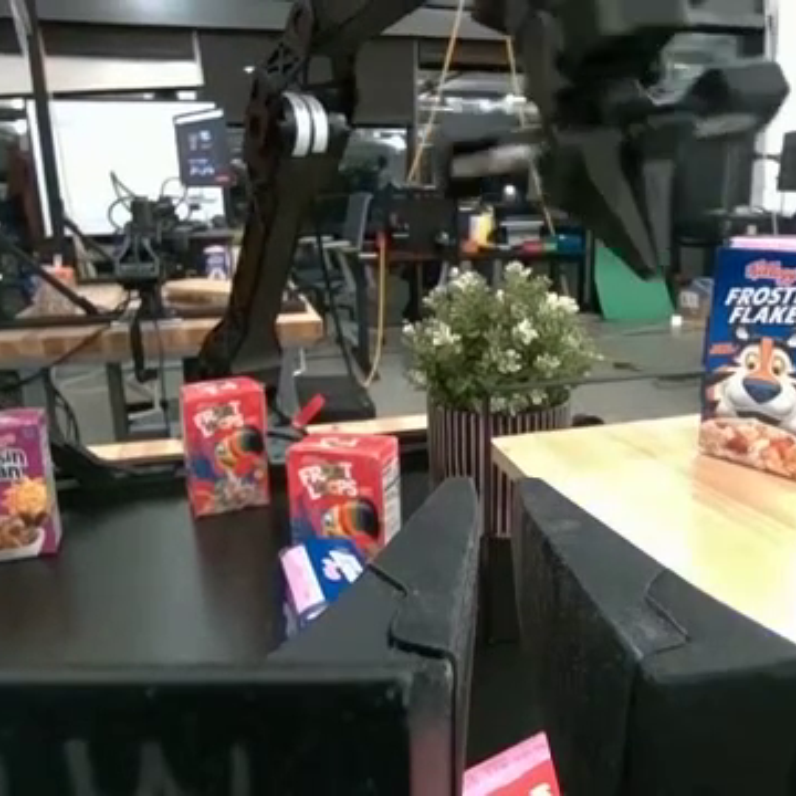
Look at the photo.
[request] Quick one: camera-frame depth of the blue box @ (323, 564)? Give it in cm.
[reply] 34.3 centimetres
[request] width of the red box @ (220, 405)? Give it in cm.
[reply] 7.3 centimetres
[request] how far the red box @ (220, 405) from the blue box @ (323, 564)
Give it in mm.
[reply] 383 millimetres
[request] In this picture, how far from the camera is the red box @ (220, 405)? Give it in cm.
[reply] 68.5 centimetres
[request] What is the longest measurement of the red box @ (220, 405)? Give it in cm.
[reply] 12.5 centimetres
